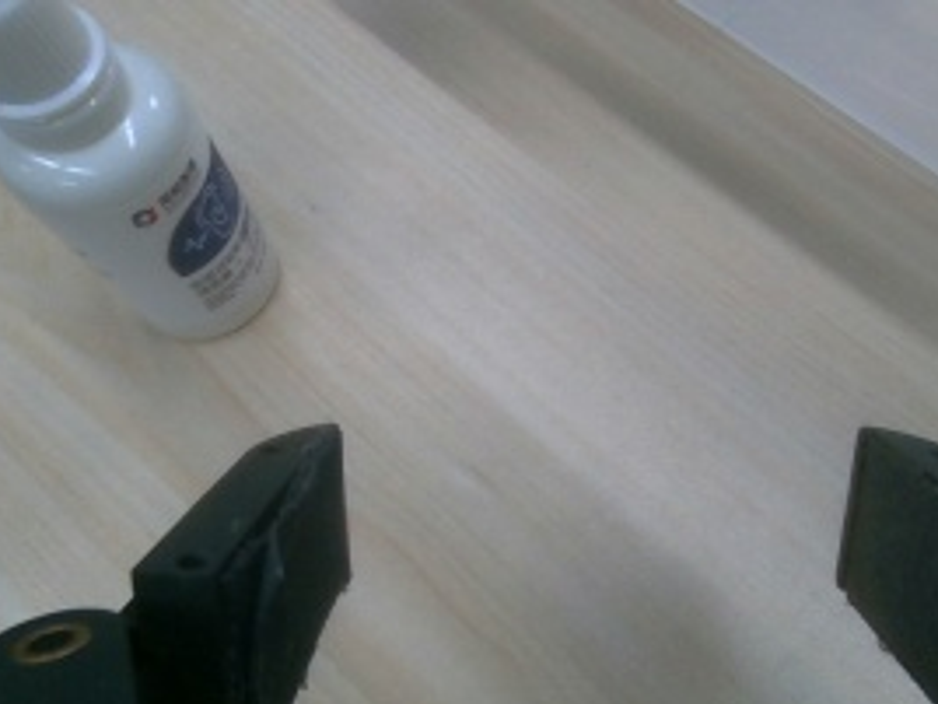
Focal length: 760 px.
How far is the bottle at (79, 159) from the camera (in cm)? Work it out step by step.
Real size ≈ 2.9 cm
Edge pixels: (30, 209), (166, 73)
Size in the image = √((166 - 30)² + (209 - 73)²) = 192 px
Distance = focal length × real size / size in the image = 760 × 2.9 / 192 = 11.5 cm
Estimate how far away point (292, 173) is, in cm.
17.0
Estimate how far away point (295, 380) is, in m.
0.154
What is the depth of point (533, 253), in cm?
16.2
